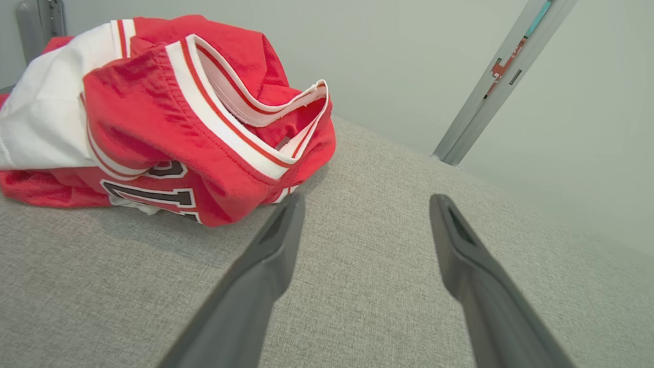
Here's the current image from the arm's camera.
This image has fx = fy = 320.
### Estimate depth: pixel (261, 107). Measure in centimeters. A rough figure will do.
23 cm.

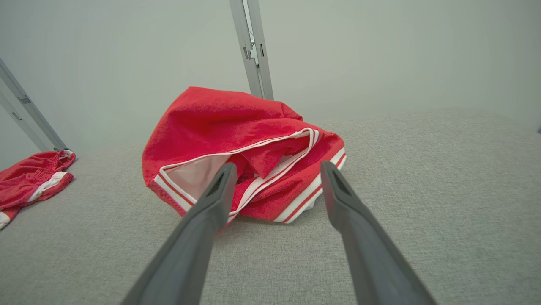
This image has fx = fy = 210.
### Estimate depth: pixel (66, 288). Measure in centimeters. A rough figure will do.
22 cm.

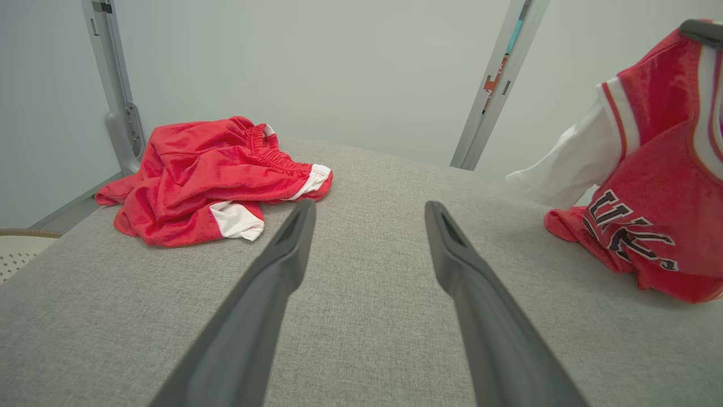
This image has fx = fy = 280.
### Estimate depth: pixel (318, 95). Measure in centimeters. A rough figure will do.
74 cm.

